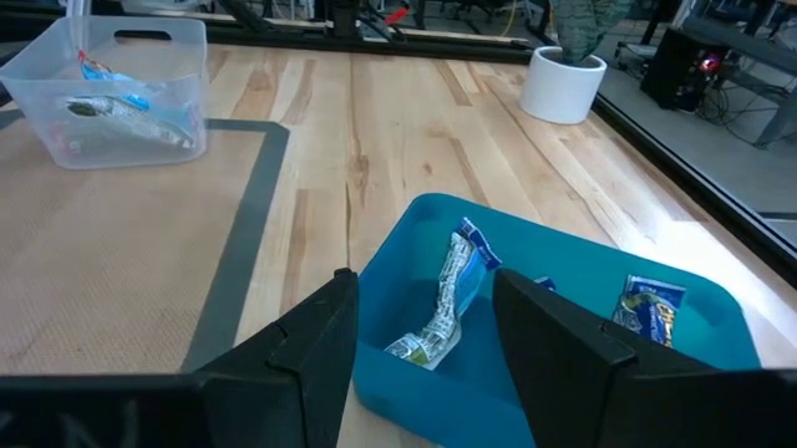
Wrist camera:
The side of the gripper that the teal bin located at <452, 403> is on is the right.
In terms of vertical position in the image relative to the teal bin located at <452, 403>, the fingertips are further up.
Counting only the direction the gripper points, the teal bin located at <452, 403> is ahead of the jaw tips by 41 mm.
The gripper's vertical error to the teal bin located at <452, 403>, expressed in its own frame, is 79 mm down.
